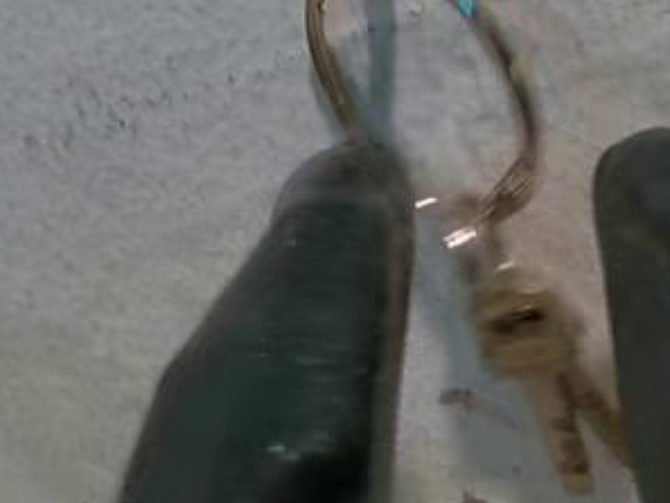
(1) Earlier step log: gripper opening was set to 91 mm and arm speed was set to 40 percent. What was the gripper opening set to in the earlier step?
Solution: The gripper opening was set to 91 mm.
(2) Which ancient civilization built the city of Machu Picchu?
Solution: The Inca
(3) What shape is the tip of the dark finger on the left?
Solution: Rounded
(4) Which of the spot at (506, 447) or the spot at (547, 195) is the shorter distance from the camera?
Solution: the spot at (547, 195)
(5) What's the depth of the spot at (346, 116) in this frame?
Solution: 14.0 cm
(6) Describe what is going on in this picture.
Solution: Two dark gripper fingers reach in from the bottom and the right side of a blurry close-up. Between them, brass-coloured keys hang near a metal ring, with a pale surface behind.
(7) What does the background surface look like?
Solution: A pale greyish, slightly rough surface
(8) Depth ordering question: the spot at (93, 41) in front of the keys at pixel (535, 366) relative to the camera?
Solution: no
